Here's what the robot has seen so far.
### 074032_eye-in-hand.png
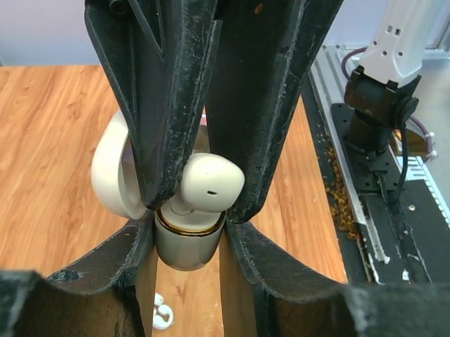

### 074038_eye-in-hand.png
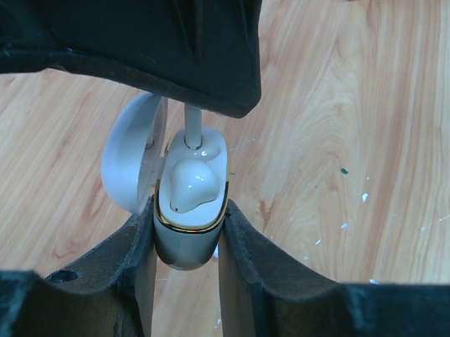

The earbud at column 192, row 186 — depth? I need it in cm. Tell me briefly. I'd estimate 10.7 cm.
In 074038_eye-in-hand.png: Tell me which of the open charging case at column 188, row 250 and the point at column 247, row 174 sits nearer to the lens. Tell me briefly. The open charging case at column 188, row 250 sits closer.
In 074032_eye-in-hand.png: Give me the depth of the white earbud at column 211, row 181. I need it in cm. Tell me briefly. Depth: 9.0 cm.
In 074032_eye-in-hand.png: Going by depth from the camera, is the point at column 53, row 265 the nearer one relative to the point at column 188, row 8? no
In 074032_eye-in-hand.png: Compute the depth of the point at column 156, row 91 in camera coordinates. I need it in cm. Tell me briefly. The point at column 156, row 91 sits about 9.2 cm away.
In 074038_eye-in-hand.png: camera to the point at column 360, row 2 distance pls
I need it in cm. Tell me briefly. About 37.6 cm.
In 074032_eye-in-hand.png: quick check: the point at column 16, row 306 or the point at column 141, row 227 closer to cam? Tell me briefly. The closer one is the point at column 16, row 306.
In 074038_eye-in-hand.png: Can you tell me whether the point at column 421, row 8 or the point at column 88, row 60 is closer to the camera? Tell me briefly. The point at column 88, row 60 is closer.
